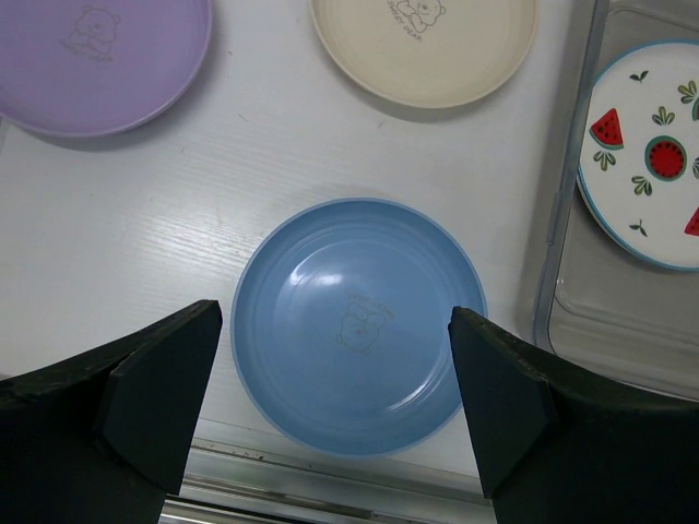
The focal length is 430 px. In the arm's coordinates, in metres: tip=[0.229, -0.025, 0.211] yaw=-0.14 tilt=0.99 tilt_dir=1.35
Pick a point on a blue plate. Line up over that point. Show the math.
Blue plate: pixel (347, 294)
Going straight down, the gripper lands at: (312, 313)
Error right in the picture ≈ 0.028 m
Error up in the picture ≈ 0.015 m
Picture right, in the arm's axes = (cos(yaw), sin(yaw)) = (cos(-0.14), sin(-0.14)) = (0.990, -0.140)
Picture up, in the arm's axes = (-sin(yaw), cos(yaw)) = (0.140, 0.990)
Move = error right × picture right + error up × picture up = 0.028 × (0.990, -0.140) + 0.015 × (0.140, 0.990) = (0.030, 0.011) m
Target = tip + move = (0.229, -0.025) + (0.030, 0.011) = (0.259, -0.014) m
Distance to move = √(0.030² + 0.011²) = 0.032 m
Already lined up (within 0.02 m)? 0.032 ≥ 0.02, so no
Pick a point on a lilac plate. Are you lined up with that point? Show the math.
Lilac plate: pixel (93, 70)
Going straight down, the gripper lands at: (312, 313)
Error right in the picture ≈ -0.180 m
Error up in the picture ≈ 0.193 m
Picture right, in the arm's axes = (cos(yaw), sin(yaw)) = (cos(-0.14), sin(-0.14)) = (0.990, -0.140)
Picture up, in the arm's axes = (-sin(yaw), cos(yaw)) = (0.140, 0.990)
Move = error right × picture right + error up × picture up = -0.180 × (0.990, -0.140) + 0.193 × (0.140, 0.990) = (-0.151, 0.216) m
Target = tip + move = (0.229, -0.025) + (-0.151, 0.216) = (0.078, 0.191) m
Distance to move = √((-0.151)² + 0.216²) = 0.264 m
Lined up (within 0.02 m)? 0.264 ≥ 0.02, so no
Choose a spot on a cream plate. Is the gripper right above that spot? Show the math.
Cream plate: pixel (421, 54)
Going straight down, the gripper lands at: (312, 313)
Error right in the picture ≈ 0.090 m
Error up in the picture ≈ 0.226 m
Picture right, in the arm's axes = (cos(yaw), sin(yaw)) = (cos(-0.14), sin(-0.14)) = (0.990, -0.140)
Picture up, in the arm's axes = (-sin(yaw), cos(yaw)) = (0.140, 0.990)
Move = error right × picture right + error up × picture up = 0.090 × (0.990, -0.140) + 0.226 × (0.140, 0.990) = (0.121, 0.211) m
Target = tip + move = (0.229, -0.025) + (0.121, 0.211) = (0.350, 0.186) m
Distance to move = √(0.121² + 0.211²) = 0.243 m
Lined up (within 0.02 m)? 0.243 ≥ 0.02, so no
